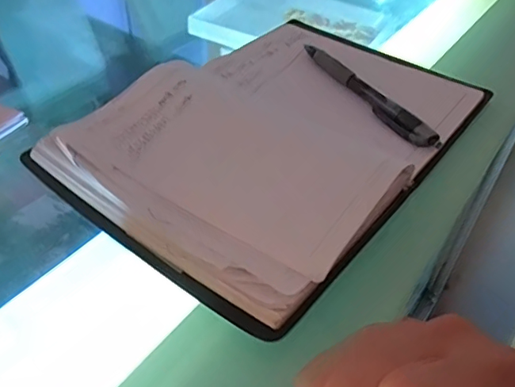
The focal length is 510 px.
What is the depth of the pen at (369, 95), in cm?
34.6
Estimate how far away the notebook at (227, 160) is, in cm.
31.5
